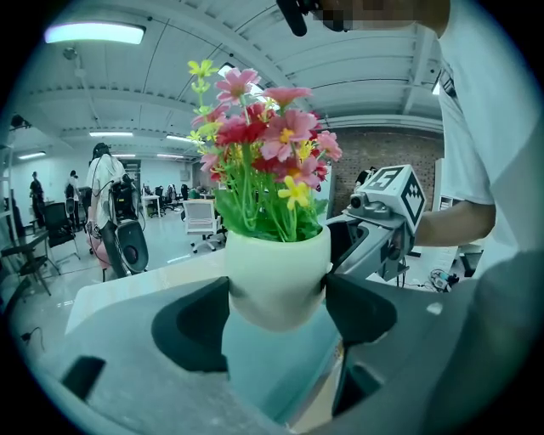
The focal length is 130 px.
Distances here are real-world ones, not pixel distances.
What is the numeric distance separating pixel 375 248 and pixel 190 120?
4.463m

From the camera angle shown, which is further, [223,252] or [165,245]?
[165,245]

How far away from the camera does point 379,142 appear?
1981mm

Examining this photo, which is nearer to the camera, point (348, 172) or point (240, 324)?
point (240, 324)

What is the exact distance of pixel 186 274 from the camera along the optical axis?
32.0 cm

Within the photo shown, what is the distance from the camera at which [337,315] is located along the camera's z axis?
0.070m

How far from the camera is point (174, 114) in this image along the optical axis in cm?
224.5

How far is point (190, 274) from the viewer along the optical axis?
32.5cm

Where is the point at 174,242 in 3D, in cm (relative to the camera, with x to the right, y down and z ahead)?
(-204.2, 55.3, 221.1)

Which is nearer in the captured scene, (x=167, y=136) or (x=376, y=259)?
(x=376, y=259)

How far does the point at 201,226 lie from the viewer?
6.022 ft

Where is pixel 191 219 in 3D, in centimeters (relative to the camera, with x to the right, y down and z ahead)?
(-128.2, 6.3, 178.6)

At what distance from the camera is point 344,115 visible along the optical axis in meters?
2.330

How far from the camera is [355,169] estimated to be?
2.385 metres

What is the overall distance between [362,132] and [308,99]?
1.314 meters

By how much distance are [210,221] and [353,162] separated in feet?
9.814

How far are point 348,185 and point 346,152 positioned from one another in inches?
28.92

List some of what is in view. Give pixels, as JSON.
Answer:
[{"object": "white flower pot", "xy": [276, 270]}]
